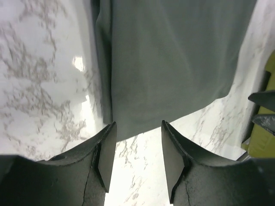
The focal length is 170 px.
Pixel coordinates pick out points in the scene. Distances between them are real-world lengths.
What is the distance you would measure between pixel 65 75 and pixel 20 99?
0.131ft

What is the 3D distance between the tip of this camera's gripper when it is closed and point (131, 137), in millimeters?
66

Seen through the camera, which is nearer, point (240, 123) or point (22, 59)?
point (22, 59)

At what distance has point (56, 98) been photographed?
0.493ft

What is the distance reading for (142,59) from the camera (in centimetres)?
16.9

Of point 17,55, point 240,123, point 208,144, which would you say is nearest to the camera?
point 17,55

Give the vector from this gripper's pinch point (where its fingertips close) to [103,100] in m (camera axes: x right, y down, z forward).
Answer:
(-0.037, -0.022, 0.030)

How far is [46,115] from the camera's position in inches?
5.93

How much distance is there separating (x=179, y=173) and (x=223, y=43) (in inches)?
8.75

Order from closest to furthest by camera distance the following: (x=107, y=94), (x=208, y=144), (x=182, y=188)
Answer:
(x=182, y=188), (x=107, y=94), (x=208, y=144)

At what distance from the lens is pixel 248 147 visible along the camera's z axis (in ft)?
1.66

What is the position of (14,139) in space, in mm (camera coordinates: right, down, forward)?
(-107, 30, 142)

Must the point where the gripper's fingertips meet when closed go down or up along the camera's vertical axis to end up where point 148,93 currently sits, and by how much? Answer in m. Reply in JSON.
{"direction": "up", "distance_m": 0.030}

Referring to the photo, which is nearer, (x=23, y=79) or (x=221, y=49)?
(x=23, y=79)

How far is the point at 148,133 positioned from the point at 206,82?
11.1 cm

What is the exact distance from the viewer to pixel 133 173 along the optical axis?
256 millimetres

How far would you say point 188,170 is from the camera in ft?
0.22

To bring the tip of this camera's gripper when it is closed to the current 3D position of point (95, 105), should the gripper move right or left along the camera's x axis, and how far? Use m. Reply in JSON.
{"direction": "left", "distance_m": 0.045}

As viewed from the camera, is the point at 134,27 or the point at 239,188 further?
the point at 134,27

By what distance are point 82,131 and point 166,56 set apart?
4.76 inches

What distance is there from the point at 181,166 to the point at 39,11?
0.462 feet

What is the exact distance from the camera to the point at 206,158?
7.1 centimetres

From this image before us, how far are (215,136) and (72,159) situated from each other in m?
0.39

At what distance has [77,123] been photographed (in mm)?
172

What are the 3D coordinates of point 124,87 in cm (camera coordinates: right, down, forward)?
(-1.6, -1.6, 17.3)

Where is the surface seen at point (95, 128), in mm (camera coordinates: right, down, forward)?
(-50, 27, 186)

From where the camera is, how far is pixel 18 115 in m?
0.14
